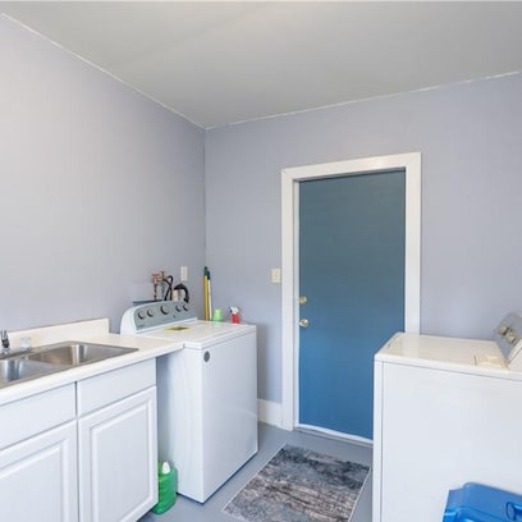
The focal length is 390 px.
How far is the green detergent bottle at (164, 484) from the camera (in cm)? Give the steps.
Edges: (168, 461), (160, 514)
Real size ~ 28.7 cm
Size in pixels = sqrt((168 - 160)**2 + (514 - 461)**2) = 54 px
Depth = focal length * real size / size in pixels = 390 * 28.7 / 54 = 207.3 cm
